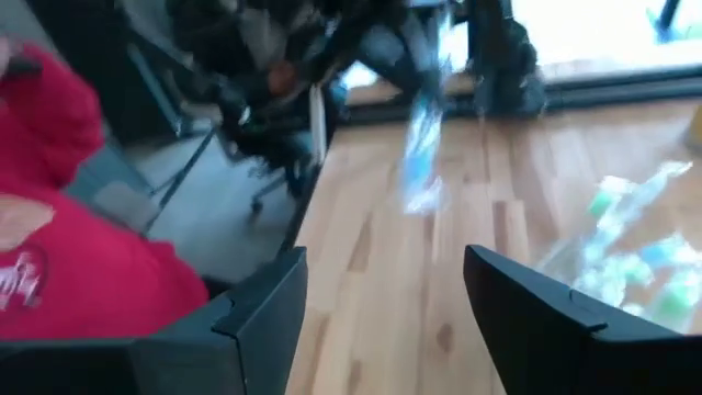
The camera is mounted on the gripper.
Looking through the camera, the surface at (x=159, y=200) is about 2.1m away.
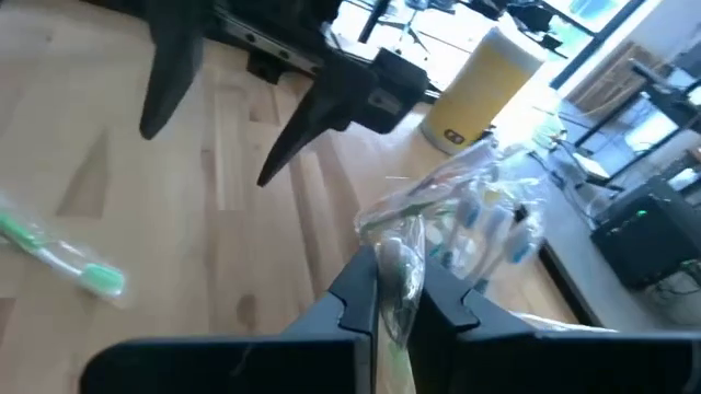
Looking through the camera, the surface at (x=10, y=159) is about 0.3m away.
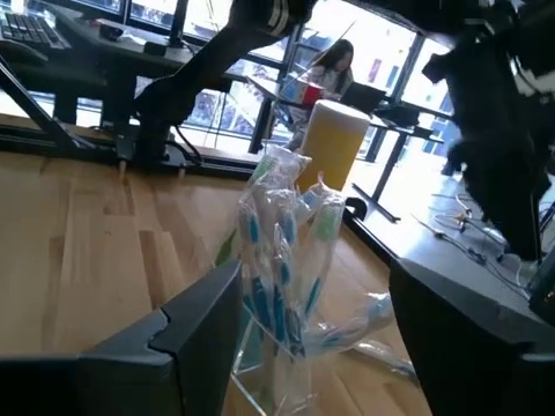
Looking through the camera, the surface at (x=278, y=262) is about 0.3m away.
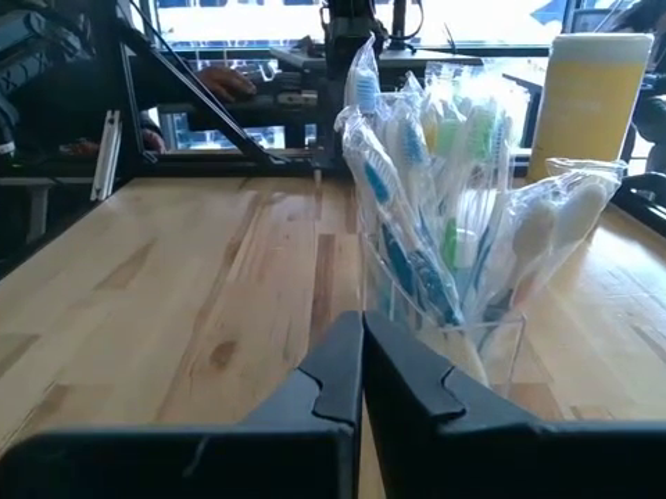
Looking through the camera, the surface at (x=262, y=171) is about 0.7m away.
